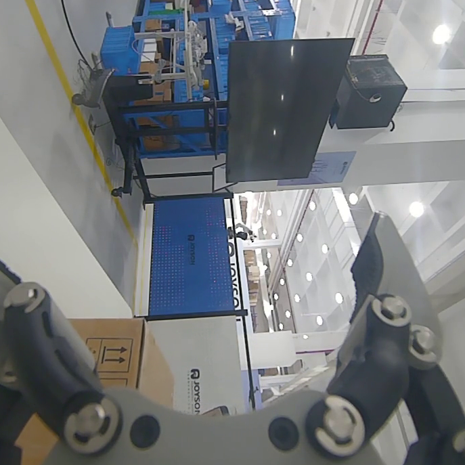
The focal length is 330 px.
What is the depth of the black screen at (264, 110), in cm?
253.6
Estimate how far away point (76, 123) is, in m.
2.127
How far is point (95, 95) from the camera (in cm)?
215.0
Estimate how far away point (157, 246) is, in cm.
369.0
